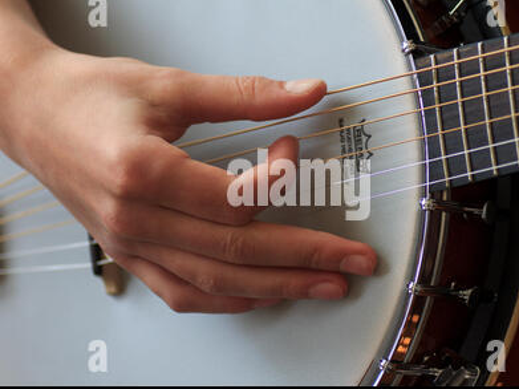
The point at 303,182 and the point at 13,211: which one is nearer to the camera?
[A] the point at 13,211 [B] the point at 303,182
B
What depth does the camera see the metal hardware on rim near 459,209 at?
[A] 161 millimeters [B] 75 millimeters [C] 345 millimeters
C
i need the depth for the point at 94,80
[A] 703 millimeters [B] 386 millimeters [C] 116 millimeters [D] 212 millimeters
B
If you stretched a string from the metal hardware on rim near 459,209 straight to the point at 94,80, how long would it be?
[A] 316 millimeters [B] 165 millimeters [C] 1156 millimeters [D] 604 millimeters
B
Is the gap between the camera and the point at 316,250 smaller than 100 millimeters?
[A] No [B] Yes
A
